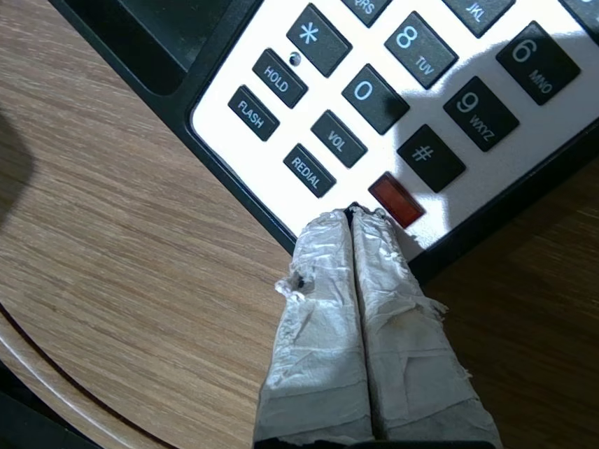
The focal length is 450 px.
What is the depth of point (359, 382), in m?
0.078
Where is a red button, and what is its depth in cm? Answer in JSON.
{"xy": [396, 200], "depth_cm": 11.3}
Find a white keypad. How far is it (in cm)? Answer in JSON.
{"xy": [420, 91], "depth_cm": 10.3}
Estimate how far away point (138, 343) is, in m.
0.199
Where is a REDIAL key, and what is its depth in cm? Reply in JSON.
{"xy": [309, 174], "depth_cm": 11.9}
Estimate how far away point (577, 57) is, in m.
0.090
